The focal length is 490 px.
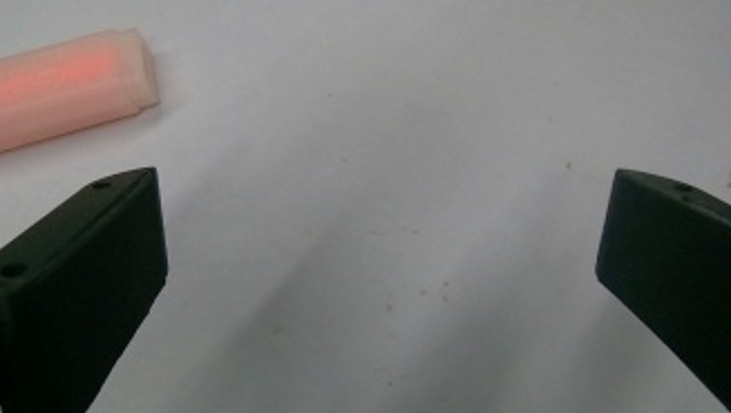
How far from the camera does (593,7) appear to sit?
15.6cm

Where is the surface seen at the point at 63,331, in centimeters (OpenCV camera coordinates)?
(-4.2, 1.7, 6.6)

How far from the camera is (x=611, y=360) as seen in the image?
0.118 metres

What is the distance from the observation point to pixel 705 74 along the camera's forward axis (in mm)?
146

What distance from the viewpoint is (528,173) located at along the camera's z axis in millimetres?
136

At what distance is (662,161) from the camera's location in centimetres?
13.6

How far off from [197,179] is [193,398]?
2.27 inches

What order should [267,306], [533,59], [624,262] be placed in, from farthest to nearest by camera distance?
[533,59], [267,306], [624,262]

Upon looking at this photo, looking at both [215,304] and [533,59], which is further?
[533,59]

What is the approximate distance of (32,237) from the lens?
69 millimetres

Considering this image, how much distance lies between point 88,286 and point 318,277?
63 mm

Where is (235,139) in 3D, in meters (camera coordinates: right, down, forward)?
(-0.038, -0.020, 0.141)

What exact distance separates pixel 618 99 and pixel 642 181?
0.260 ft

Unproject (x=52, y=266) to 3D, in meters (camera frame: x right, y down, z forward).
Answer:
(-0.042, 0.008, 0.064)

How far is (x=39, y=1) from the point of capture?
0.531 ft

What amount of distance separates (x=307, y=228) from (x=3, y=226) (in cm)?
8.6

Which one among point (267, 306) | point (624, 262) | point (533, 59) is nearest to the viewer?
point (624, 262)

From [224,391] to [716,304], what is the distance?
100 mm

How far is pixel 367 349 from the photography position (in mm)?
120

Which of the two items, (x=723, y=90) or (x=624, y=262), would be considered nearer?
(x=624, y=262)

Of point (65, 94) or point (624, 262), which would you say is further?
point (65, 94)

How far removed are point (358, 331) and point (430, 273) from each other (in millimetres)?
23

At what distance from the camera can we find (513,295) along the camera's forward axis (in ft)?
0.407
